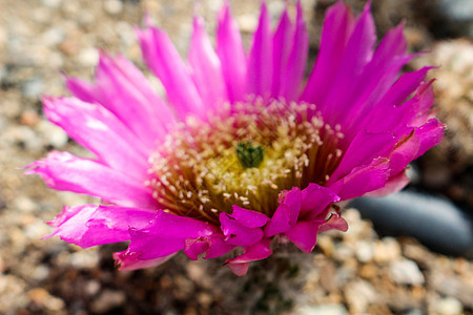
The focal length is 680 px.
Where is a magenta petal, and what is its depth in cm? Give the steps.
Location: (91, 180)
Opposite edges: (28, 165), (156, 202)
Size in pixels = sqrt((156 - 28)**2 + (202 - 165)**2) = 133 px
True size ~ 1.9 cm
Distance = focal length * true size / size in pixels = 680 * 1.9 / 133 = 9.7 cm
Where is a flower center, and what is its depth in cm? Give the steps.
Location: (242, 159)
Opposite edges: (149, 184), (341, 133)
Size in pixels = sqrt((341 - 149)**2 + (184 - 133)**2) = 199 px
True size ~ 3.2 cm
Distance = focal length * true size / size in pixels = 680 * 3.2 / 199 = 10.9 cm
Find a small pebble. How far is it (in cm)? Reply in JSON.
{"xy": [406, 272], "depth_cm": 14.3}
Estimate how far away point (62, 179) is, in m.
0.094
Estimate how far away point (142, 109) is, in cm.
11.0
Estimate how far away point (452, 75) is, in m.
0.149
